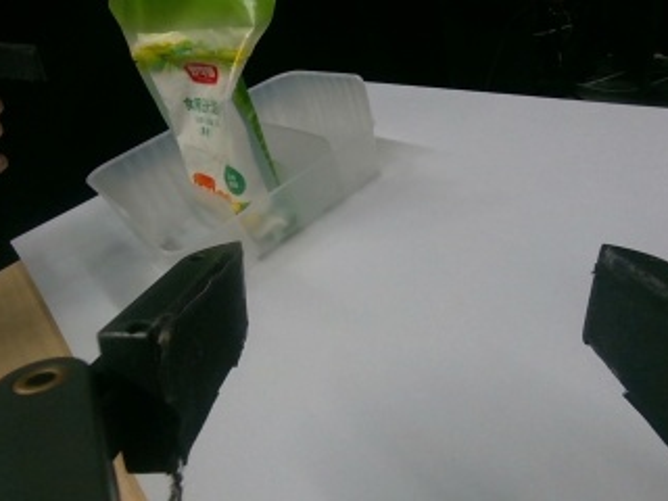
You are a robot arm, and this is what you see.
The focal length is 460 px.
Work out which of the bag seen at (203, 84) and pixel (268, 358) is closer to the camera.

Pixel (268, 358).

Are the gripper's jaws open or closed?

The gripper's jaws are wide open, with nothing held between them.

what is distance of pixel (236, 378) to the camera

300 millimetres.

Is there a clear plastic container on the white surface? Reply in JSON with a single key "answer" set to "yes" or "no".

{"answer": "yes"}

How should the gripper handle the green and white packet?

Grip it gently by its sides and lift it straight up, so the soft packaging isn't squashed or torn.

